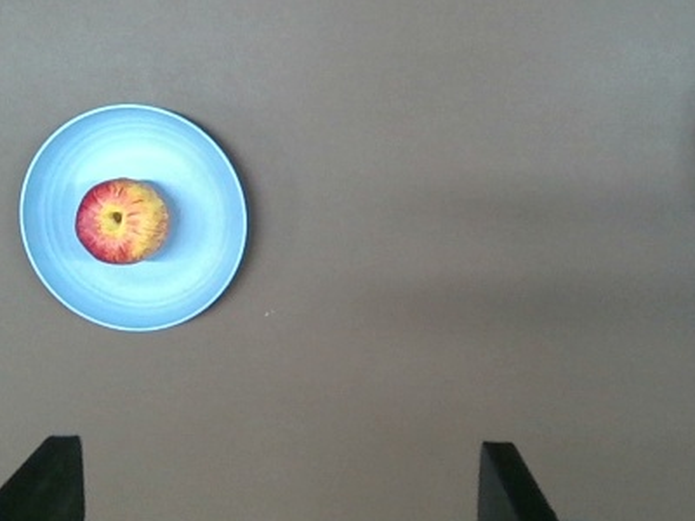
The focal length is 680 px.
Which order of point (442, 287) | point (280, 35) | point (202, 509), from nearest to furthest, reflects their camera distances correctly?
1. point (280, 35)
2. point (442, 287)
3. point (202, 509)

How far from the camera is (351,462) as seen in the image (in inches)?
25.62

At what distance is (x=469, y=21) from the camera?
571 mm

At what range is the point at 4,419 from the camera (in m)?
0.638

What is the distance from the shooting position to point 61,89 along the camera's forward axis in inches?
22.73

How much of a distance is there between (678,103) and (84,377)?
1.945 ft

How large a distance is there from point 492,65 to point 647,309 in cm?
26.4

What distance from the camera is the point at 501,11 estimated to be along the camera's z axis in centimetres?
57.0

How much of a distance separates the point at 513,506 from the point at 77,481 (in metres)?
0.092

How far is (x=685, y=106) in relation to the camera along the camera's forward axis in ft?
1.931

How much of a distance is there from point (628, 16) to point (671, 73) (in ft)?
0.207

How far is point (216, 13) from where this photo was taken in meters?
0.566

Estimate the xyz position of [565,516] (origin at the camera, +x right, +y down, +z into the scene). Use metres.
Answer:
(0.208, 0.245, 0.661)

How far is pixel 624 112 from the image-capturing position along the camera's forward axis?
589mm

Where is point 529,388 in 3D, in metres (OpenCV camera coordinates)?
(0.168, 0.118, 0.637)

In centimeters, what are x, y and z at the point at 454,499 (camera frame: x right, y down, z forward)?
(10.1, 22.8, 65.9)

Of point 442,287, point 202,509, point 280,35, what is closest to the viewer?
point 280,35

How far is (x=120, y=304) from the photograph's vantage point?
605mm

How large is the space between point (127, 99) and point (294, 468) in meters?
0.375

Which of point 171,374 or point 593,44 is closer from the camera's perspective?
point 593,44

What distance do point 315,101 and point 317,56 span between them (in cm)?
3.9

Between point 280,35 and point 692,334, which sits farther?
point 692,334

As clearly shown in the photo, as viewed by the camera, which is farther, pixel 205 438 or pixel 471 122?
pixel 205 438
